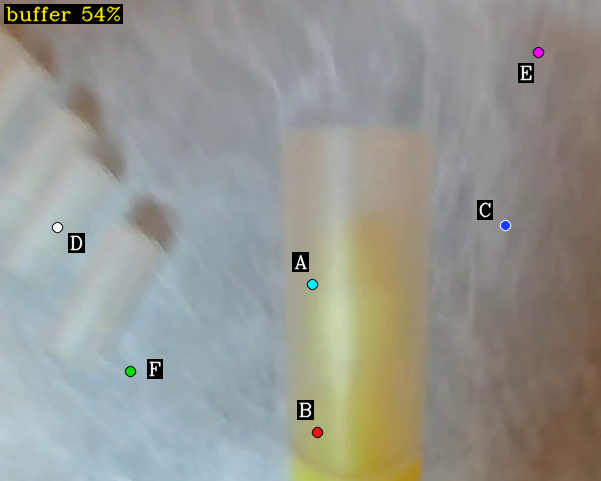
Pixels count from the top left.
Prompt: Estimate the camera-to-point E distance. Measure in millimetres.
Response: 140

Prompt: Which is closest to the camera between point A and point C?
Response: point A

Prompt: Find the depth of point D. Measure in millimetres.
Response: 175

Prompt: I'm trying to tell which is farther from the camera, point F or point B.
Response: point F

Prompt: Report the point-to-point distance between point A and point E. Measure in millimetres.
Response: 101

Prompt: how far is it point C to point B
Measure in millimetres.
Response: 86

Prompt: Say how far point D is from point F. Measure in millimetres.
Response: 47

